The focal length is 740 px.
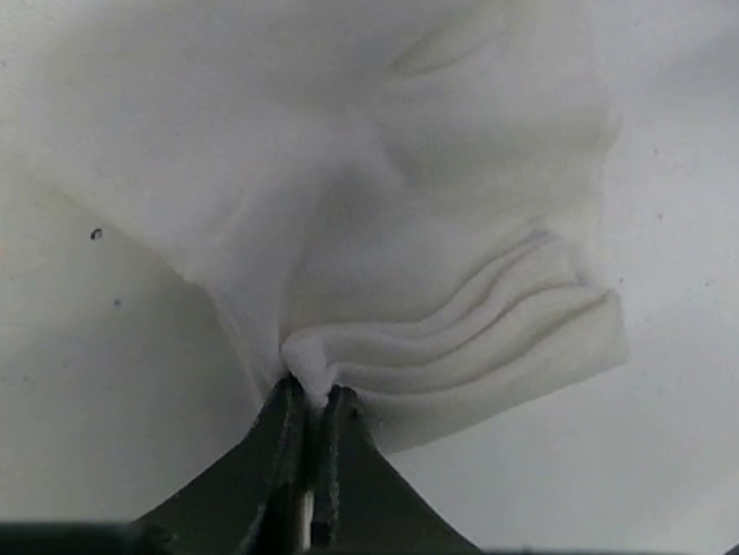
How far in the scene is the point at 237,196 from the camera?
5.52 inches

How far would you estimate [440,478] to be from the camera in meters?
0.18

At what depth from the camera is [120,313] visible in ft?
0.44

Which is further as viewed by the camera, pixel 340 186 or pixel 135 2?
pixel 340 186

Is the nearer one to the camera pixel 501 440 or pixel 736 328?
pixel 501 440

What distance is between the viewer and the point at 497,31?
0.520 ft

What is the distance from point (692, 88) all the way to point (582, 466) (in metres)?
0.10

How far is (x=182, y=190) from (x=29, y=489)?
0.06 metres

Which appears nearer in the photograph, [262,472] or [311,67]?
[262,472]

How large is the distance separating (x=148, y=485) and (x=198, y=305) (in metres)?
0.04

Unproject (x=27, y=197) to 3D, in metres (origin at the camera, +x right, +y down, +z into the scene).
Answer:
(-0.058, -0.013, 0.124)

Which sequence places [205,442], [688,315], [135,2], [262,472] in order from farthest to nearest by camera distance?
[688,315] > [205,442] > [135,2] > [262,472]

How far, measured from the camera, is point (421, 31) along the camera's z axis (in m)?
0.15

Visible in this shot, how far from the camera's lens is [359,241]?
15.5 centimetres

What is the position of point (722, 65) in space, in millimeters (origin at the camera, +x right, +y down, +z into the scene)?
(88, -53, 188)

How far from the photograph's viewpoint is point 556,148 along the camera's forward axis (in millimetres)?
170

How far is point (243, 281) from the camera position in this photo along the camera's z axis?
144 mm

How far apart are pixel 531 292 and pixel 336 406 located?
67 mm

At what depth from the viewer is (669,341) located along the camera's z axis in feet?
0.67

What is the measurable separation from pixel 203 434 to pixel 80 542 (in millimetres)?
119

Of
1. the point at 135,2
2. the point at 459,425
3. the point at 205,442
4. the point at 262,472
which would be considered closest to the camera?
the point at 262,472

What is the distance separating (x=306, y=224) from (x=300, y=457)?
0.188ft

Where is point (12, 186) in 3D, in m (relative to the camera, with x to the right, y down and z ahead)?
(-0.060, -0.015, 0.123)
